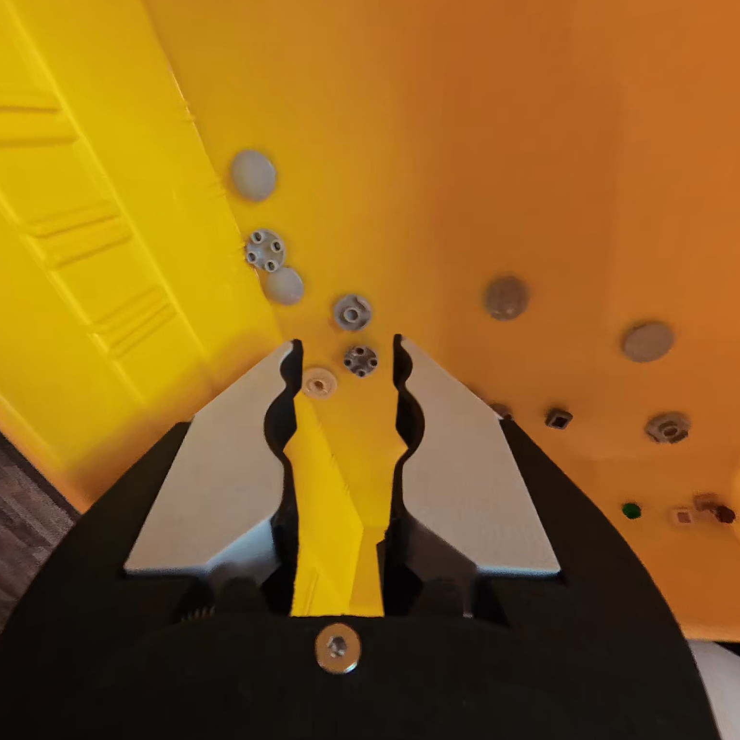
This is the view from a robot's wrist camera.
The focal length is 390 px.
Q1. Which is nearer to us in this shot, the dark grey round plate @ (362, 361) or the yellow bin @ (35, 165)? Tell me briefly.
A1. The yellow bin is nearer.

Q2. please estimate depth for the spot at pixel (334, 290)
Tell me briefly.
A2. 15.7 cm from the camera.

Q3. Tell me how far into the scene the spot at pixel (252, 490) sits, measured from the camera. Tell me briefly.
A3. Maybe 7.5 cm.

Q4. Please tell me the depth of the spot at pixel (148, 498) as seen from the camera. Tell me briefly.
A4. I'd say 7.2 cm.

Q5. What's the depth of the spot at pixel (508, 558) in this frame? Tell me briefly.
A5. Around 6.5 cm.

